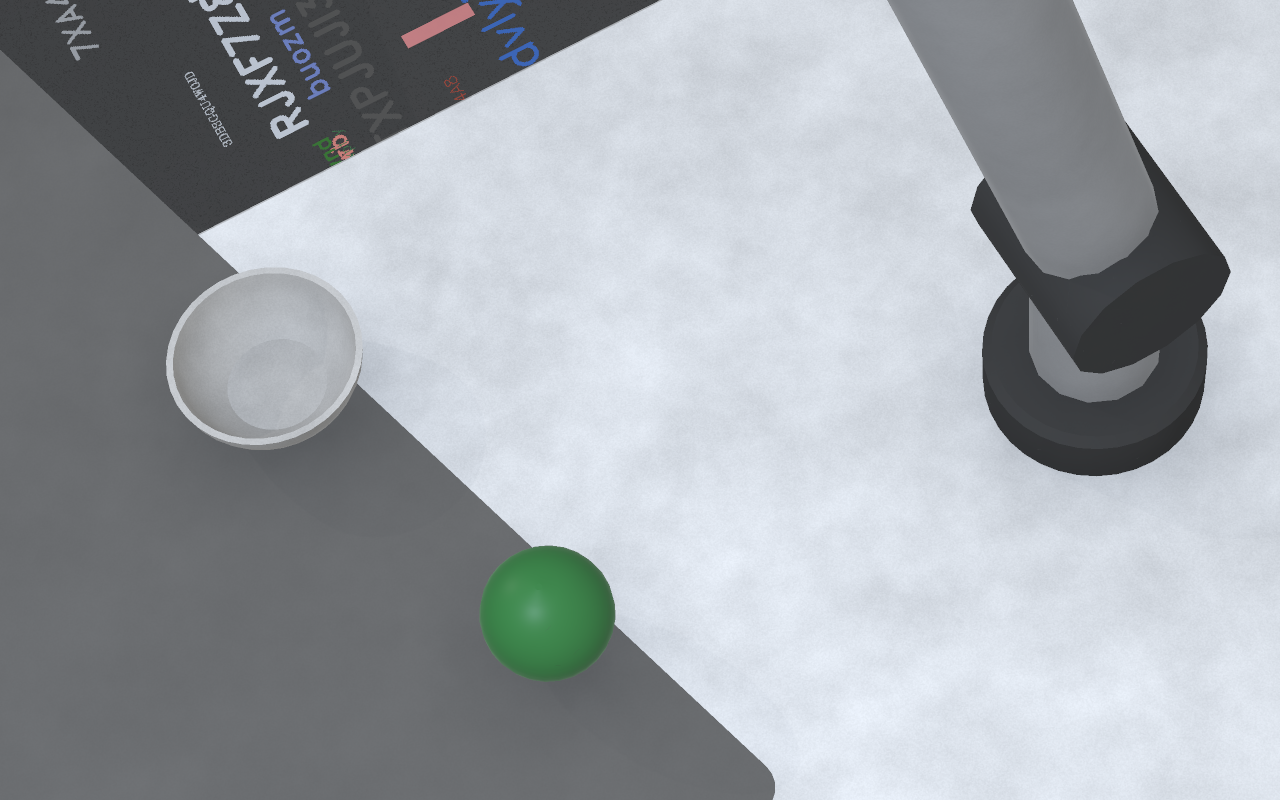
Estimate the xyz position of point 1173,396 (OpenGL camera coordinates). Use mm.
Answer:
(224, 1, -1392)

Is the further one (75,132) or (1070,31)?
(75,132)

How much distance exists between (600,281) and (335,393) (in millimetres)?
129

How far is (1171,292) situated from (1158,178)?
0.046m

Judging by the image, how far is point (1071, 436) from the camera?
1390 millimetres

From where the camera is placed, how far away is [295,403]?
1468 millimetres

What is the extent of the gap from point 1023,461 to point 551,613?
0.221 meters

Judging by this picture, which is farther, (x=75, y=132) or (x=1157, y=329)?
(x=75, y=132)

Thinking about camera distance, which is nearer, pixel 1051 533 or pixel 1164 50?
pixel 1051 533

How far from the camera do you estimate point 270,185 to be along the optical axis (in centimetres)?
262.4

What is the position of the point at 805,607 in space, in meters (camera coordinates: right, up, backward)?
(0.070, -0.088, -1.405)

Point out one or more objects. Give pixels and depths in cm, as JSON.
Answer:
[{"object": "bowl", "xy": [265, 358], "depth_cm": 147.9}]

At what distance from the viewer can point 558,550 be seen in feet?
4.515

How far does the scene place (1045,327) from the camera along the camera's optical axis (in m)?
1.358

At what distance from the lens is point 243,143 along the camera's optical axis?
8.675 ft

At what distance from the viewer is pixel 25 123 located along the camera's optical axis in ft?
5.094

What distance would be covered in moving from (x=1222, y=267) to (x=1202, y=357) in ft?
0.332

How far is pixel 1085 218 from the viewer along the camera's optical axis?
1.238 meters
